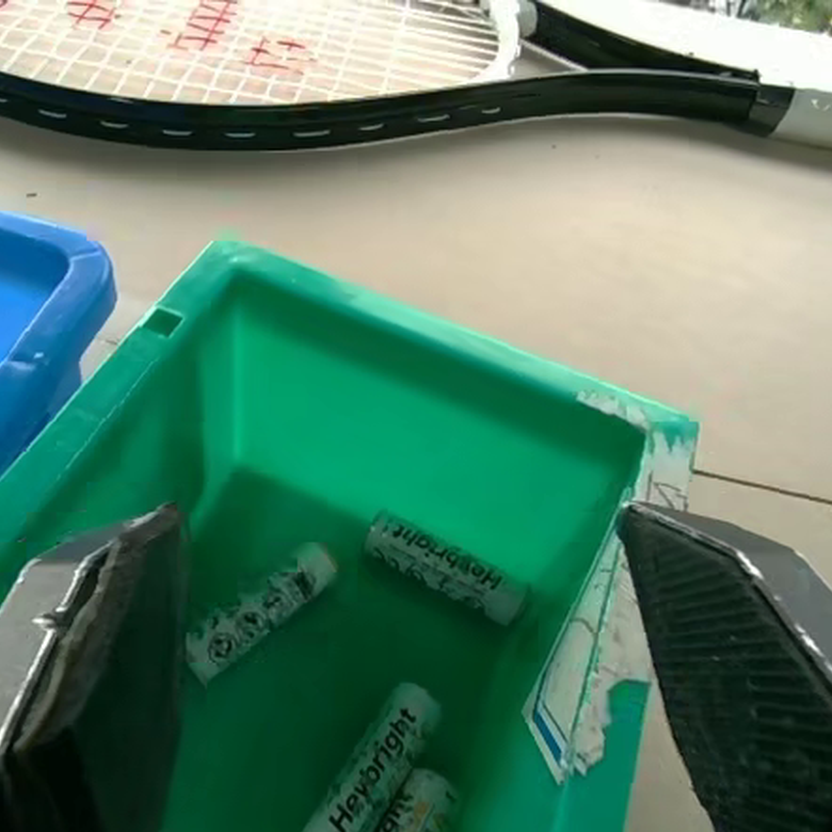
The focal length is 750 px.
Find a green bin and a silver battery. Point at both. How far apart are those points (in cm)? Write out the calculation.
Green bin: pixel (279, 400), depth: about 20.2 cm
Silver battery: pixel (447, 569), depth: about 20.2 cm
Difference across the image: about 6.5 cm
Depth difference = 20.2 - 20.2 = 0.0 cm
Distance = sqrt(difference across the image^2 + depth difference^2) = sqrt(6.5^2 + 0.0^2) = 6.5 cm
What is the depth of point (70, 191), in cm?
31.1
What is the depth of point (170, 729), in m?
0.083
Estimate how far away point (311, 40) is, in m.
0.388
